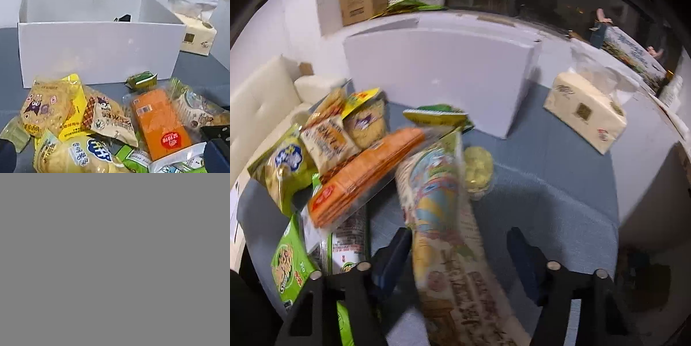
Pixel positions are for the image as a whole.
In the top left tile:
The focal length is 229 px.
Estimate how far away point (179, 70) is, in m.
0.48
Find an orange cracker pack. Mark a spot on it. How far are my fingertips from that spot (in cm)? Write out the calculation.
Where the fingertips would meet: pixel (111, 134), depth ≈ 13.1 cm
Orange cracker pack: pixel (160, 126), depth ≈ 29.3 cm
Forward = object depth - fingertip depth = 29.3 - 13.1 = 16.2 cm
Right of the fingertips ≈ 6.5 cm
Down from the fingertips ≈ 3.3 cm
Distance = sqrt(forward^2 + right^2 + down^2) = sqrt(16.2^2 + 6.5^2 + 3.3^2) = 17.8 cm
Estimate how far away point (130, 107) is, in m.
0.36
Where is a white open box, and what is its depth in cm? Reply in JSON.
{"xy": [97, 55], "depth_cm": 36.7}
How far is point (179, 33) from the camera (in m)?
0.39
